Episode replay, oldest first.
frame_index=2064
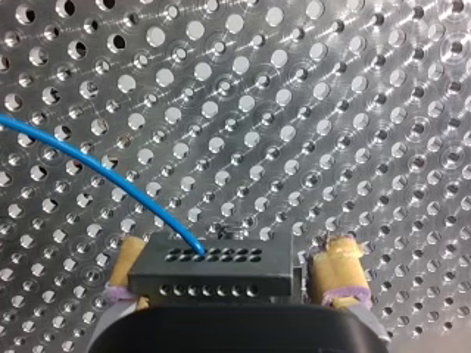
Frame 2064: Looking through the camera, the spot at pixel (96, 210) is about 25.8 centimetres away.
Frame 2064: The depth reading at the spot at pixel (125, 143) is 24.6 centimetres.
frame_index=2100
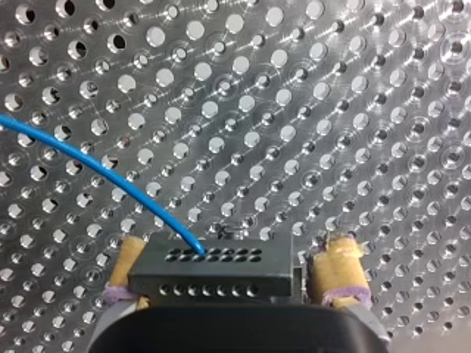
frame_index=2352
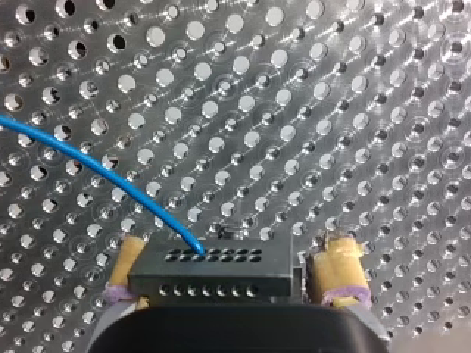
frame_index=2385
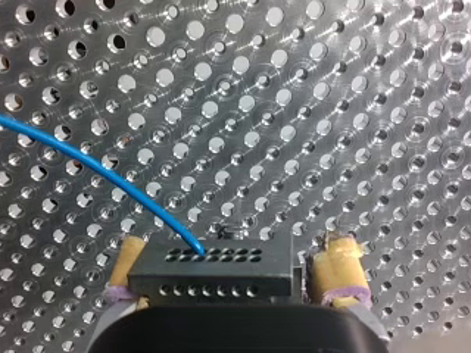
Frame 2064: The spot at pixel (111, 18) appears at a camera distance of 22.1 centimetres.
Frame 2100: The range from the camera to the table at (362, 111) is 24.3 centimetres.
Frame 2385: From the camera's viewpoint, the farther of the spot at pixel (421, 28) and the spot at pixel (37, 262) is the spot at pixel (37, 262).
